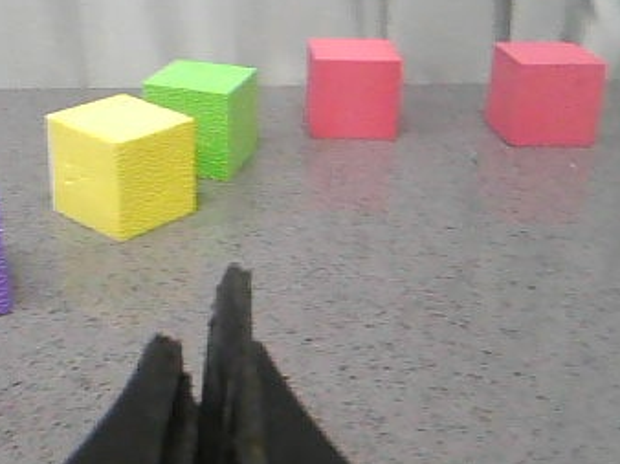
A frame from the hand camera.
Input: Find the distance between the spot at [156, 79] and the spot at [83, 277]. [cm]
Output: roughly 16.9 centimetres
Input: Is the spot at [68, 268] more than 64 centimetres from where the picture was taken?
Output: no
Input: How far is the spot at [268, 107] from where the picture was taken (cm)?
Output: roughly 72.3 centimetres
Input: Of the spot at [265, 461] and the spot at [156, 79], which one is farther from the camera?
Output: the spot at [156, 79]
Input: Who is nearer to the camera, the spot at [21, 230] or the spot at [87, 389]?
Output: the spot at [87, 389]
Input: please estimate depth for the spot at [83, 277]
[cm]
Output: roughly 45.5 centimetres
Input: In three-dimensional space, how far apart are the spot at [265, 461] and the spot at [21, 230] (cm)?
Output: roughly 44.4 centimetres
